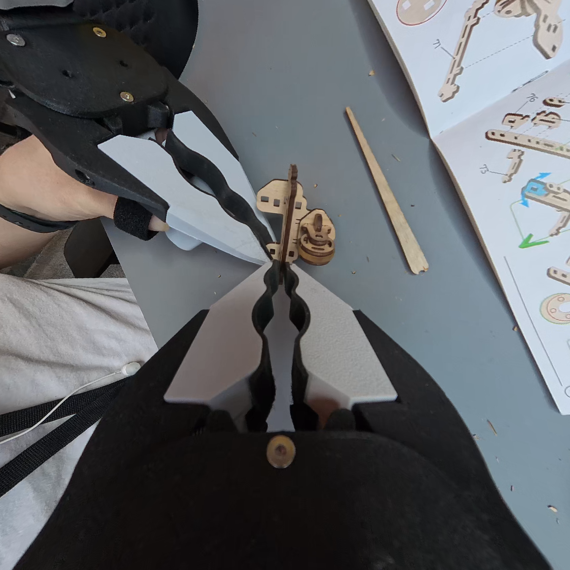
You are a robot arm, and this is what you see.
Could you figure out which of the pale plate @ x=274, y=200 and point x=390, y=417 is farther away?
=> I'd go with the pale plate @ x=274, y=200.
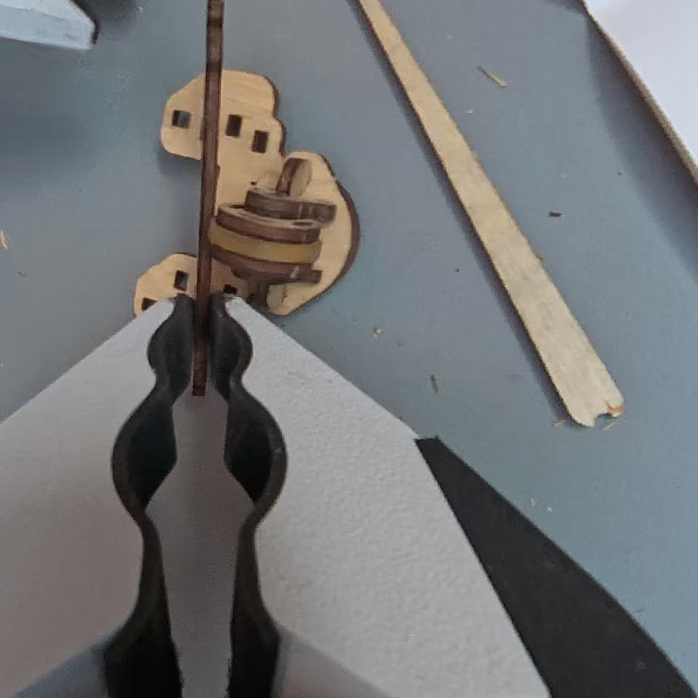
Could you figure out which of point x=202, y=588 and point x=324, y=489 is farther away?
=> I'd go with point x=202, y=588.
